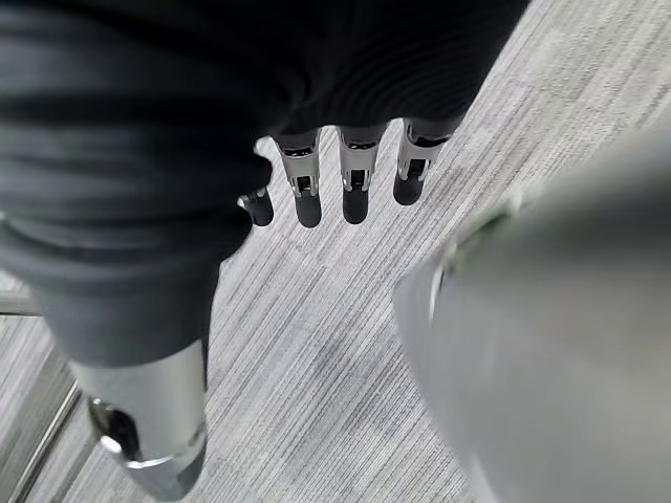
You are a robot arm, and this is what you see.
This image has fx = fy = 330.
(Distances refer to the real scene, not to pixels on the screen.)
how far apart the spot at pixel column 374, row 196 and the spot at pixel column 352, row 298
Best guess: 0.207 m.
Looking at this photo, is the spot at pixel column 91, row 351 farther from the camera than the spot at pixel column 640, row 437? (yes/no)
no
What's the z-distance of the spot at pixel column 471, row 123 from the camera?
The spot at pixel column 471, row 123 sits about 0.617 m away.
